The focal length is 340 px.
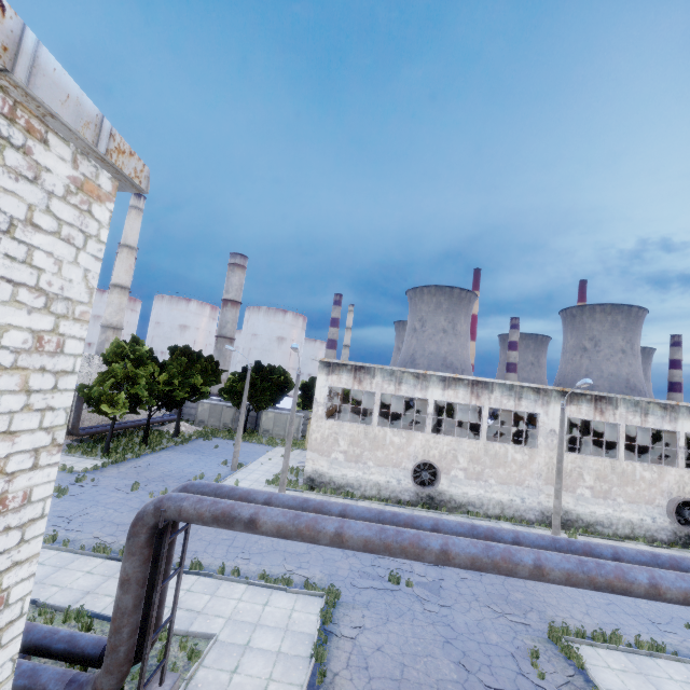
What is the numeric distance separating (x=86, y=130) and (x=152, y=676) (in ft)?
35.7

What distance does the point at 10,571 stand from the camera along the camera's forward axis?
4.41 m

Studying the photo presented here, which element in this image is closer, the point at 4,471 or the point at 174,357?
the point at 4,471

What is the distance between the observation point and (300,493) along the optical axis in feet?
83.1

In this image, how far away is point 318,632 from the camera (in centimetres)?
1141

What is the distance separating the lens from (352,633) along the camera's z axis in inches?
460

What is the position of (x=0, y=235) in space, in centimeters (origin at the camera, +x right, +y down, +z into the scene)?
(-383, -122, 384)

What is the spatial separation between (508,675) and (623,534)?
20286mm

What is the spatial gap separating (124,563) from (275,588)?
803cm

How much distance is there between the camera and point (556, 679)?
10.8 meters

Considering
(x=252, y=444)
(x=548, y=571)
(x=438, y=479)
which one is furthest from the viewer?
(x=252, y=444)

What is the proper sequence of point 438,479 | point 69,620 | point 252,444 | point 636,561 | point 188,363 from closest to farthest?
point 636,561
point 69,620
point 438,479
point 188,363
point 252,444

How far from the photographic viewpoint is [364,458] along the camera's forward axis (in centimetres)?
2623

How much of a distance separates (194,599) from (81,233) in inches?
520

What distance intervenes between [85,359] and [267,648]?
3203 centimetres

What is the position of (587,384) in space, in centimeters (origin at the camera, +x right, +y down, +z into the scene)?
(1363, 222, 1942)

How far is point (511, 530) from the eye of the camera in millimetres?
8219

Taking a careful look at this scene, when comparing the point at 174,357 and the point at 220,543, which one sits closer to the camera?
the point at 220,543

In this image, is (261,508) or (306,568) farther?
(306,568)

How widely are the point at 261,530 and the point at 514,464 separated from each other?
928 inches

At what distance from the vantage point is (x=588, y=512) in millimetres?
24797

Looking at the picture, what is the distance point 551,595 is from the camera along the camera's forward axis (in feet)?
51.7

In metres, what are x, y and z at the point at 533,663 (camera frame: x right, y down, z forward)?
(6.14, 10.40, 11.27)
